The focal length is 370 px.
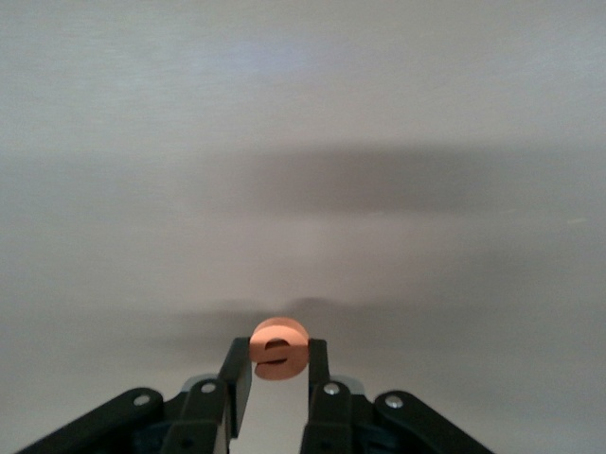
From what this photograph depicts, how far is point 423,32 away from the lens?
15.2 centimetres

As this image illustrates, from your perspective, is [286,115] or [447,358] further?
[447,358]

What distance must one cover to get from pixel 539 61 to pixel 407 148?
0.065 meters

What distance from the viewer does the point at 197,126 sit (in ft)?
0.535

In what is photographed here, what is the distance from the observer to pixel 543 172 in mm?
167

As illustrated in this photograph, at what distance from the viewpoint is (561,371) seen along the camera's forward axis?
19.6 cm

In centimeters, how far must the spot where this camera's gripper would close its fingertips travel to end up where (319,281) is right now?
4.2

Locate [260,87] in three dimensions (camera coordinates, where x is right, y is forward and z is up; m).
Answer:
(-0.019, 0.158, 0.061)

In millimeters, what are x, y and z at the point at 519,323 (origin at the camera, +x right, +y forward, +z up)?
(111, 188, -50)

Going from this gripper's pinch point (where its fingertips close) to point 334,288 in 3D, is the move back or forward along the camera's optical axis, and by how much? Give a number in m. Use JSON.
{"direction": "forward", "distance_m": 0.020}

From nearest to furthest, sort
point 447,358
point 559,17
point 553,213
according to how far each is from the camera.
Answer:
point 559,17
point 553,213
point 447,358

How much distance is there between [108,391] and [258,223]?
131mm

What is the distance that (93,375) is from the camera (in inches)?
7.85

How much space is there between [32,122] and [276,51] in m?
0.114

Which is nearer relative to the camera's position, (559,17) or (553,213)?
(559,17)

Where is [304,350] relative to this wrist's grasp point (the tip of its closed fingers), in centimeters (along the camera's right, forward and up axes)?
(1.0, -1.1, 0.9)

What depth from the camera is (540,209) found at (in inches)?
6.75

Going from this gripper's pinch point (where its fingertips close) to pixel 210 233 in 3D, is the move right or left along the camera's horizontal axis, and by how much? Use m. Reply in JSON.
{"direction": "left", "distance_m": 0.035}

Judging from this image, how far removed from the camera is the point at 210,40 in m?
0.153

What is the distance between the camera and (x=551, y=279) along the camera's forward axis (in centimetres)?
18.1

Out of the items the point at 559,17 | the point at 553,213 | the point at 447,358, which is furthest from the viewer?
the point at 447,358

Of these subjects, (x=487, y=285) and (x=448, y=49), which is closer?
(x=448, y=49)

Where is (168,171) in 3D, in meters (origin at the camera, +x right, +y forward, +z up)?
(-0.063, 0.169, 0.026)

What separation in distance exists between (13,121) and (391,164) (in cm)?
17.1

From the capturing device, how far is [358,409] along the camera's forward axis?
0.374ft

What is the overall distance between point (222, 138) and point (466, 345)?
0.162m

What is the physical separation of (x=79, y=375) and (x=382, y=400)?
6.90 inches
